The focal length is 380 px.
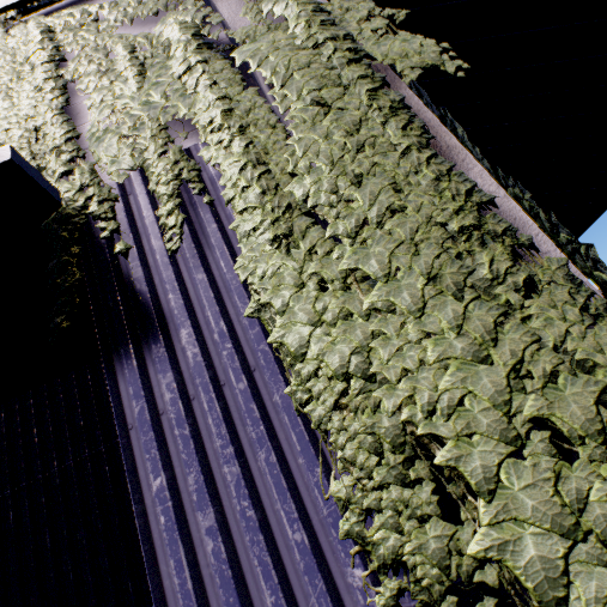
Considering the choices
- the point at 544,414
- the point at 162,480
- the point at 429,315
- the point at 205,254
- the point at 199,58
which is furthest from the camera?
the point at 199,58

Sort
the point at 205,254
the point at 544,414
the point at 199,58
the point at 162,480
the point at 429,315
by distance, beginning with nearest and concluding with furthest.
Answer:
the point at 544,414
the point at 429,315
the point at 162,480
the point at 205,254
the point at 199,58

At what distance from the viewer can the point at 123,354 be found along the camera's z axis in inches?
78.3

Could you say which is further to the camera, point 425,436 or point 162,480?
point 162,480

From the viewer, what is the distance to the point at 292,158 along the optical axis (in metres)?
1.98

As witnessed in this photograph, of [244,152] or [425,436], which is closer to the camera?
[425,436]

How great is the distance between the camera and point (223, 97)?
8.10 feet

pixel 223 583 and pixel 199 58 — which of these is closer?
pixel 223 583

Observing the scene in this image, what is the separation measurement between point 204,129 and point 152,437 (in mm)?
1878

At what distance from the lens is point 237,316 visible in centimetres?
200

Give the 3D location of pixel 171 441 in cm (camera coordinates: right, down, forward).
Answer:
(-62, 64, 180)

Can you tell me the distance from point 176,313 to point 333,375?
0.94 meters

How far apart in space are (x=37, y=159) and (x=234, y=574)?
2811 millimetres

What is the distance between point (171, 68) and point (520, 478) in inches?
127

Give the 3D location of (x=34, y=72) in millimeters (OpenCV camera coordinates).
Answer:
(-2206, -1892, 2948)

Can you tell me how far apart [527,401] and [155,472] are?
1.56 meters

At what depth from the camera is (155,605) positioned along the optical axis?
5.13 ft

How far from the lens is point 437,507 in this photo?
1.47m

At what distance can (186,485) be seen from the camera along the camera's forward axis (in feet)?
5.64

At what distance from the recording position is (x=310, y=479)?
1679mm

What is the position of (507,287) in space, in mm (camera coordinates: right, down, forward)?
(822, -66, 1598)

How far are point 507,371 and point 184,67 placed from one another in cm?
279

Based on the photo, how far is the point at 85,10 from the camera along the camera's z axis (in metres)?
3.19
